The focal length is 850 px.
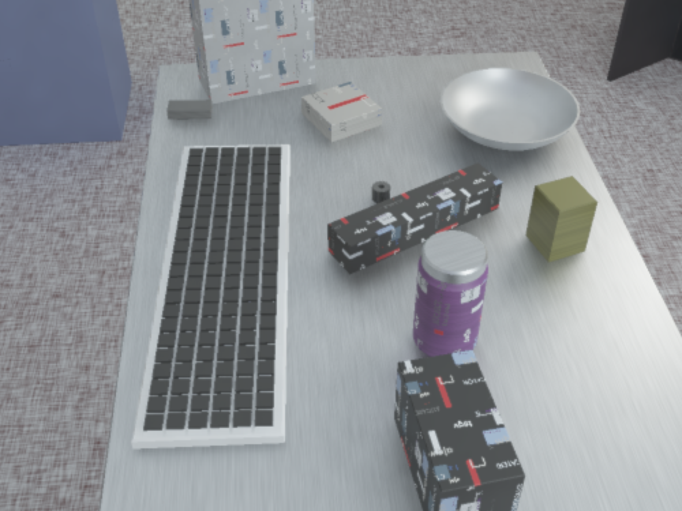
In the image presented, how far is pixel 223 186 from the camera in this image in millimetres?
990

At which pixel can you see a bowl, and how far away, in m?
[509,108], 1.136 m

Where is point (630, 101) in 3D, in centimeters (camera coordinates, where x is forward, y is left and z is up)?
(242.8, -83.7, 44.5)

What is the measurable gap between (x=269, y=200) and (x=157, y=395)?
0.29m

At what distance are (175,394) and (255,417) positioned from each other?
0.08 meters

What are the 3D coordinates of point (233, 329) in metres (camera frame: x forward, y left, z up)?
(0.826, 0.103, -0.071)

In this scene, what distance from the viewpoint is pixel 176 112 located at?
1.11 m

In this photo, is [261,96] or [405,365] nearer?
[405,365]

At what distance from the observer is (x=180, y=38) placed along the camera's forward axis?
8.814 ft

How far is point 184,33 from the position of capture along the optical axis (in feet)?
8.90

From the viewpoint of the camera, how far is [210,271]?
34.83 inches

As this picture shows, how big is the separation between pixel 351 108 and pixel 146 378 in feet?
1.54

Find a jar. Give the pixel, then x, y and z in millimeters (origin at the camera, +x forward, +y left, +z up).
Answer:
(449, 293), at (750, -96, -34)

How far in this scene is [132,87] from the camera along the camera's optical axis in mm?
2473

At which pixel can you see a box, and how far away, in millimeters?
[341, 111], 1089 millimeters

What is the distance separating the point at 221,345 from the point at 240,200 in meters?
0.21

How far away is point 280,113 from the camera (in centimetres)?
113.3

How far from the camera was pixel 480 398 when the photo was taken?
684 mm

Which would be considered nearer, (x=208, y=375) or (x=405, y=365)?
(x=405, y=365)

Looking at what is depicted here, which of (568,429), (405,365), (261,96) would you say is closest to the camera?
(405,365)
